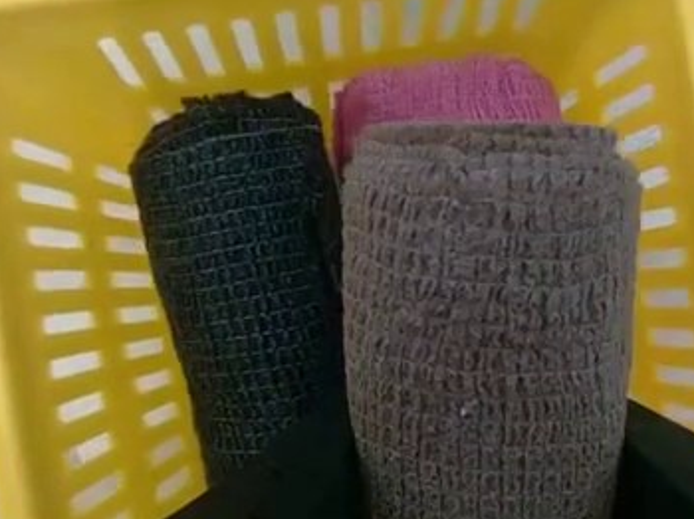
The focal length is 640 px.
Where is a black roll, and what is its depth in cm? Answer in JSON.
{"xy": [234, 244], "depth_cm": 10.5}
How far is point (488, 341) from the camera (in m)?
0.069
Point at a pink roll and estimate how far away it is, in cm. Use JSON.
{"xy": [433, 88], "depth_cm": 9.7}
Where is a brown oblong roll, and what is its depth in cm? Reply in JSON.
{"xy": [492, 355], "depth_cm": 6.9}
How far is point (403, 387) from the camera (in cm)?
7.2
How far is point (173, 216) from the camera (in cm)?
10.6
